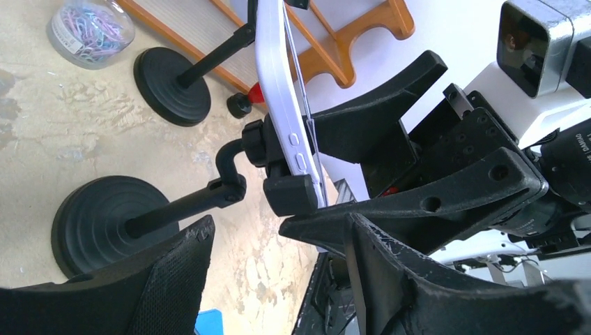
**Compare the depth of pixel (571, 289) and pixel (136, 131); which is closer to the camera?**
Pixel (571, 289).

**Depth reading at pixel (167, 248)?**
Approximately 0.099 meters.

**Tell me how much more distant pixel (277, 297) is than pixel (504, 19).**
Approximately 0.290 meters.

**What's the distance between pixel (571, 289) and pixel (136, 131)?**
Approximately 0.380 meters.

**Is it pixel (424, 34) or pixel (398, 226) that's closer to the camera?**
Pixel (398, 226).

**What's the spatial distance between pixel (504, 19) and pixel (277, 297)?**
Approximately 0.417 meters.

